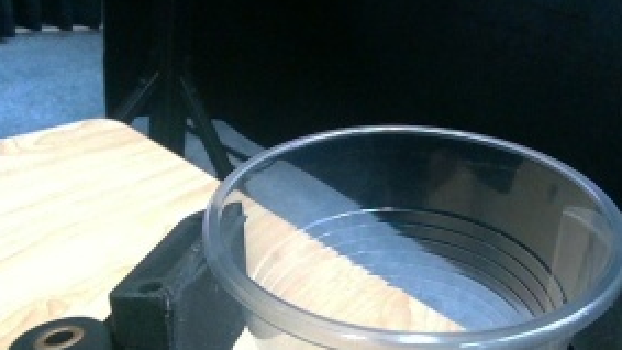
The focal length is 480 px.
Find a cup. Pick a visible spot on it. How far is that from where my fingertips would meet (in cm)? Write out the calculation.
Where the fingertips would meet: at (396, 254), depth ≈ 11.4 cm
Cup: at (418, 252), depth ≈ 15.3 cm
Forward = object depth − fingertip depth = 15.3 − 11.4 = 3.9 cm
Right of the fingertips ≈ 1.0 cm
Down from the fingertips ≈ 0.2 cm
Distance = √(forward² + right² + down²) = √(3.9² + 1.0² + 0.2²) = 4.0 cm
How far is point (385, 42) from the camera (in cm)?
110.6
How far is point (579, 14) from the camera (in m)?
0.879
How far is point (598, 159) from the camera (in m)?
0.937
